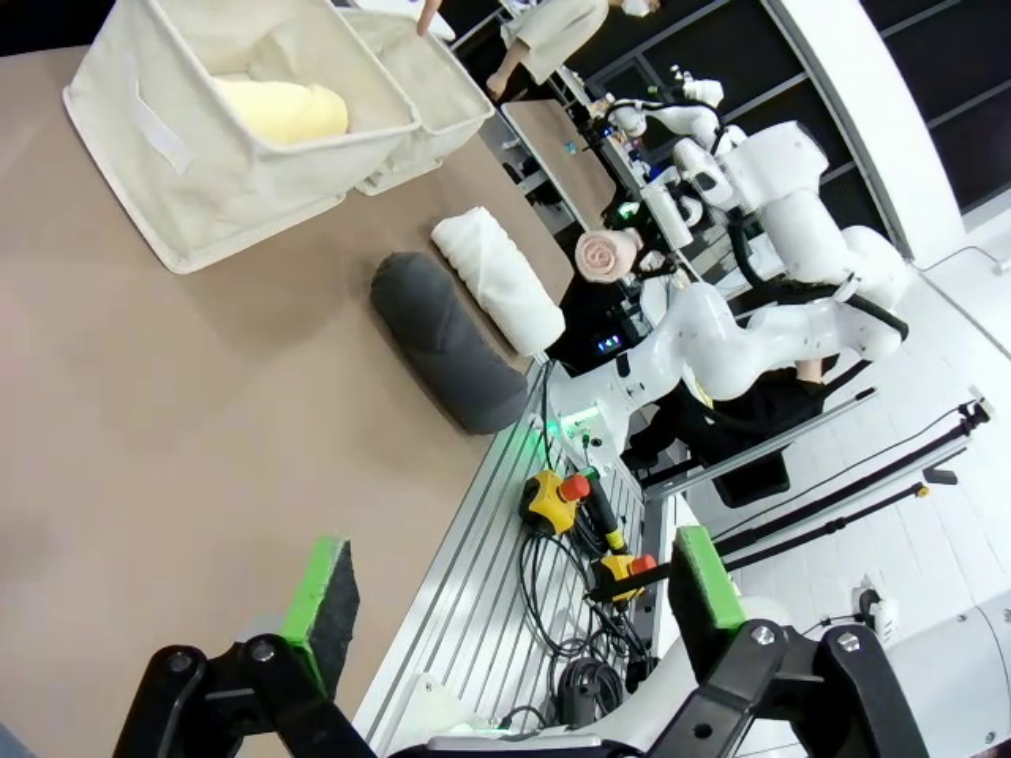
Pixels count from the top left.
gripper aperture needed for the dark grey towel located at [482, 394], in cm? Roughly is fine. Somewhere near 7 cm.
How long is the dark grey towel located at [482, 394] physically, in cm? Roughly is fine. Around 21 cm long.
